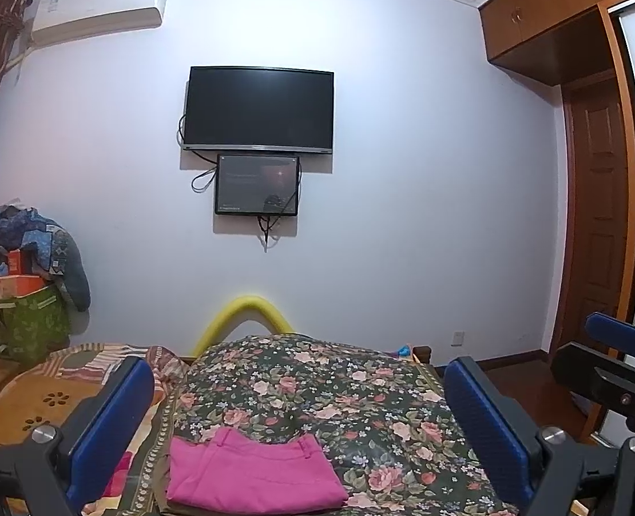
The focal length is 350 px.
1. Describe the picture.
A robot's blue-padded grippers reach toward a bed with a folded pink garment on it, in a room with two screens mounted on a pale wall.
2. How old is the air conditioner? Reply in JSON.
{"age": null, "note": "The photo can't show how old it is."}
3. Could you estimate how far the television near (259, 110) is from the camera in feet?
The camera is 5.2 ft from the television near (259, 110).
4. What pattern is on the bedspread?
Pink flowers and green leaves
